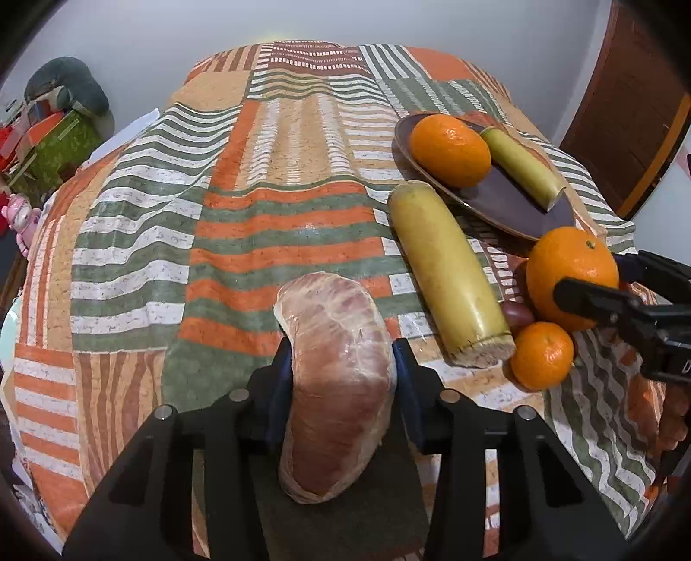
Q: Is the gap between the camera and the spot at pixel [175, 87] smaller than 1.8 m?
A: yep
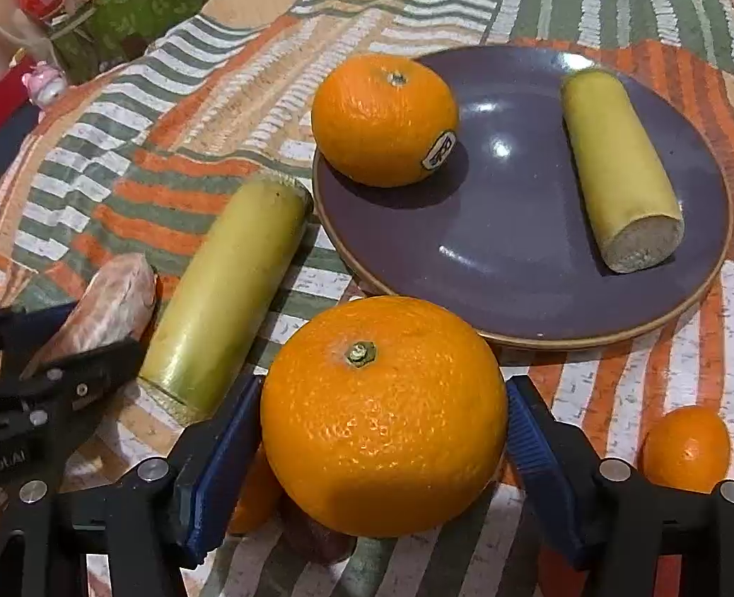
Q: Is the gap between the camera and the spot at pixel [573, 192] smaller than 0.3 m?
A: yep
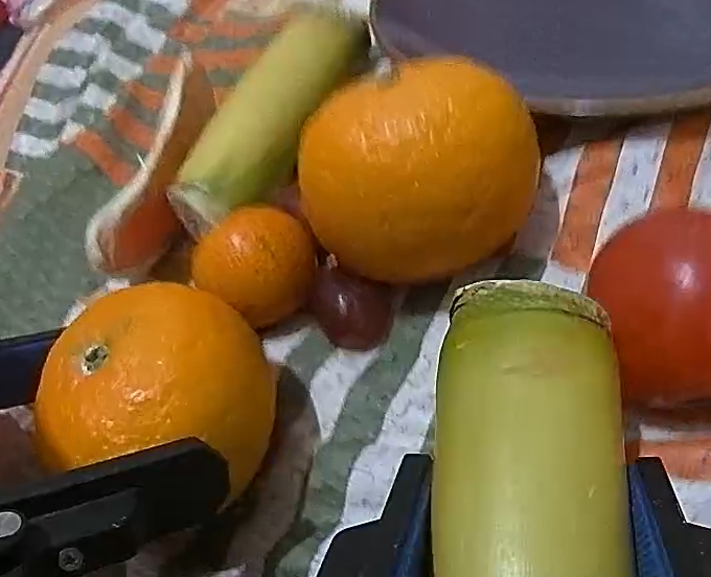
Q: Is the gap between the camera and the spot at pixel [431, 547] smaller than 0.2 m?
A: yep
